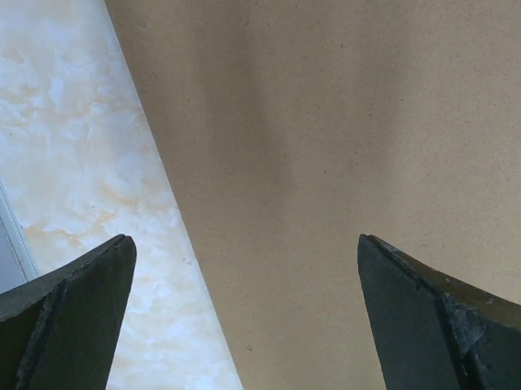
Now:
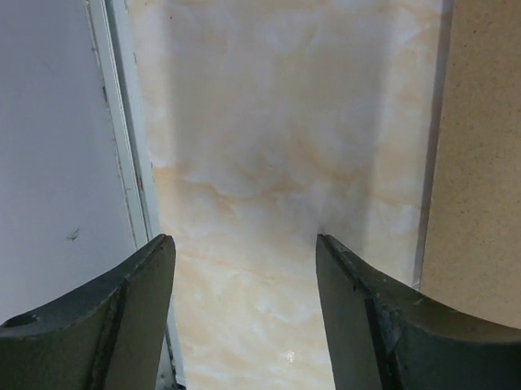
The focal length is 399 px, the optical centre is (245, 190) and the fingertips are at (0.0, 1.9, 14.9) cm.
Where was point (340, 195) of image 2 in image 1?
[135, 213]
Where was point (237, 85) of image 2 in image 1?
[58, 163]
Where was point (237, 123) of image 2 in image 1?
[65, 186]
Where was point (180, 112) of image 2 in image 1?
[31, 188]
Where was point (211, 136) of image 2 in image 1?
[53, 198]
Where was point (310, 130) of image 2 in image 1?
[105, 179]
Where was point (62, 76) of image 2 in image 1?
out of view
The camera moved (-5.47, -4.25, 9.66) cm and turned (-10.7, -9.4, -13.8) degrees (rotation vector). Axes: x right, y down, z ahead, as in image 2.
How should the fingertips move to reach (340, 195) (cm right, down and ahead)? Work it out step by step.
In image 1: (135, 213)
Lens distortion: small
Without the rotation = (135, 213) rotated by (10.7, 9.4, 13.8) degrees = (208, 120)
Disparity in x = 208 - 340 = -132 px
Pixels from centre = 208 - 245 = -37 px
Depth = (focal length * move right - pixels from centre * move ahead) / disparity = (399 * (-5.47) - (-37) * 9.66) / (-132) = (-2182.53 - (-357.42)) / (-132) = -1825.11 / (-132) = 13.8 cm
Right of the camera = (x - centre x) * depth / focal length = (340 - 245) * 13.8 / 399 = 3.3 cm
Down from the camera = (y - centre y) * depth / focal length = (195 - 190) * 13.8 / 399 = 0.2 cm
From the fingertips = (right, down, depth) - fingertips = (3.3, 0.2, 13.8) - (0.0, 1.9, 14.9) = (3.3, -1.7, -1.1) cm
Would closing now pinch that exact spot? no
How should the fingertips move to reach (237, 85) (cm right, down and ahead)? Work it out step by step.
In image 1: (58, 163)
Lens distortion: small
Without the rotation = (58, 163) rotated by (10.7, 9.4, 13.8) degrees = (147, 55)
Disparity in x = 147 - 237 = -90 px
Pixels from centre = 147 - 245 = -98 px
Depth = (focal length * move right - pixels from centre * move ahead) / disparity = (399 * (-5.47) - (-98) * 9.66) / (-90) = (-2182.53 - (-946.68)) / (-90) = -1235.85 / (-90) = 13.7 cm
Right of the camera = (x - centre x) * depth / focal length = (237 - 245) * 13.7 / 399 = -0.3 cm
Down from the camera = (y - centre y) * depth / focal length = (85 - 190) * 13.7 / 399 = -3.6 cm
From the fingertips = (right, down, depth) - fingertips = (-0.3, -3.6, 13.7) - (0.0, 1.9, 14.9) = (-0.3, -5.5, -1.2) cm
Would closing now pinch that exact spot? no
